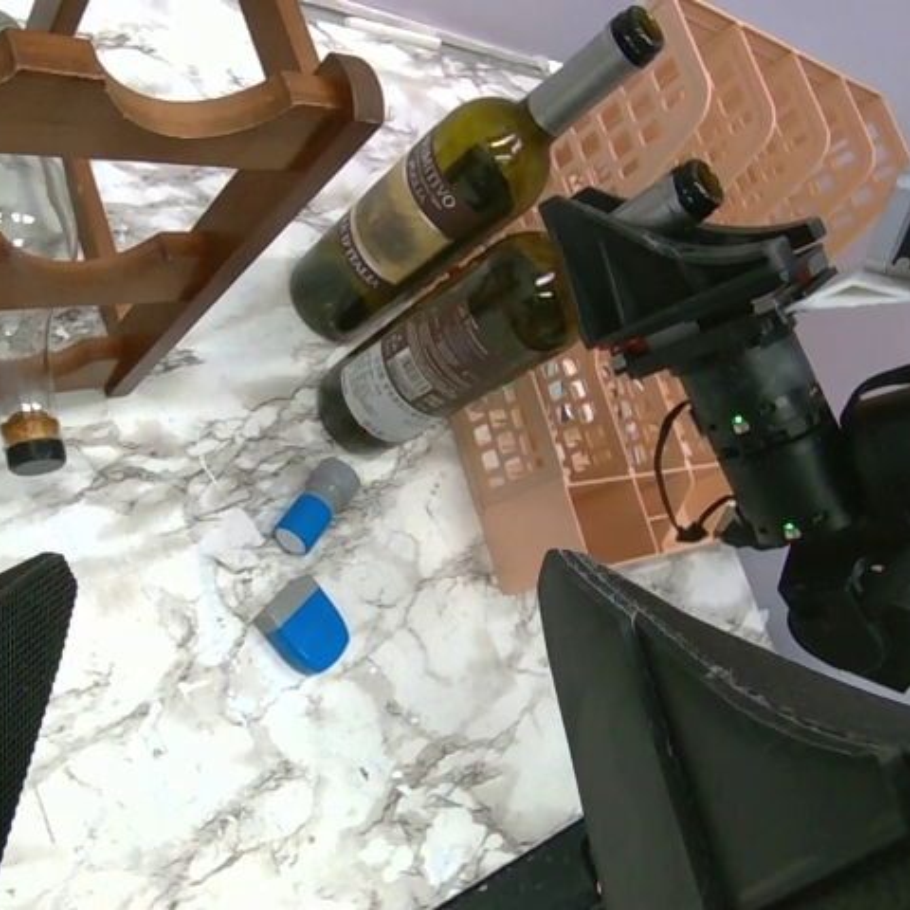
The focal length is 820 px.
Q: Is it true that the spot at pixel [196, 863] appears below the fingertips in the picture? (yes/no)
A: Yes.
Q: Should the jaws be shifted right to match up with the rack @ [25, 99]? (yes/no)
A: No.
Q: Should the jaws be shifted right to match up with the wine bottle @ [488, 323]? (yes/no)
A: Yes.
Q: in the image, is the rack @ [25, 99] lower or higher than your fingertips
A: Higher.
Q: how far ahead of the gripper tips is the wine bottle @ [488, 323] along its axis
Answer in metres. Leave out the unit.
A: 0.273
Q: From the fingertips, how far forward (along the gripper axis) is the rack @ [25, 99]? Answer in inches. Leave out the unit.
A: 6.0
